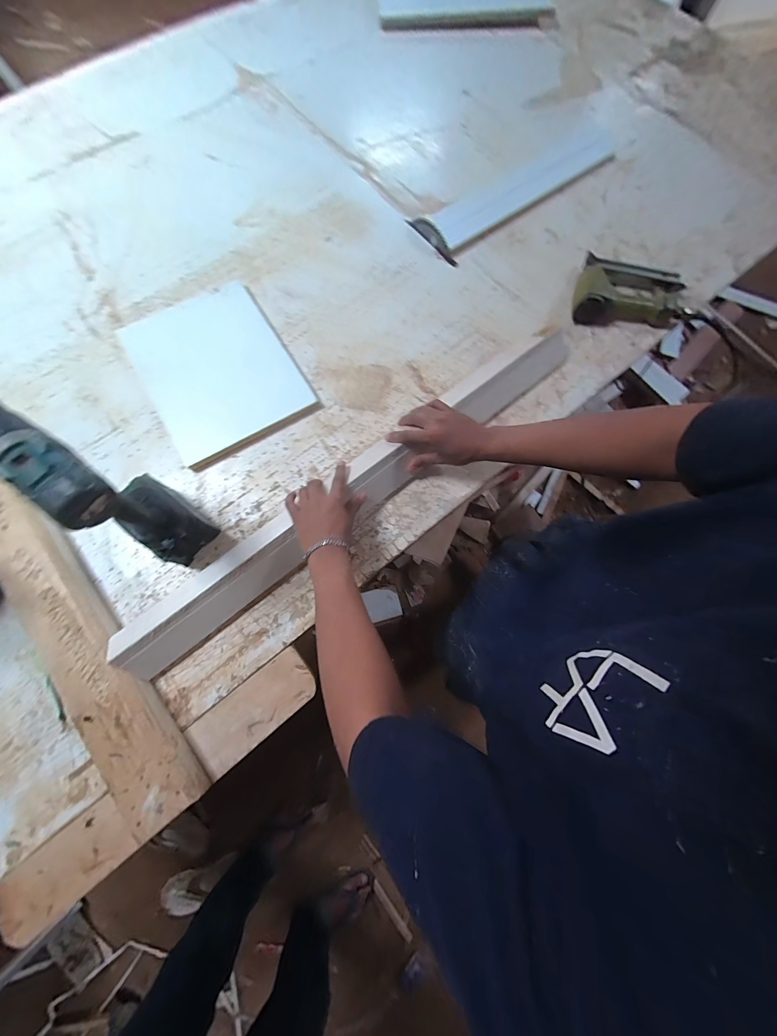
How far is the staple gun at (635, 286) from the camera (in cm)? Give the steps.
Edge pixels: (574, 286), (682, 312)
Physical size ~ 23.2 cm
Size in pixels = sqrt((682 - 574)**2 + (312 - 286)**2) = 111 px
Focal length ~ 340 px
Depth = focal length * physical size / size in pixels = 340 * 23.2 / 111 = 71.1 cm
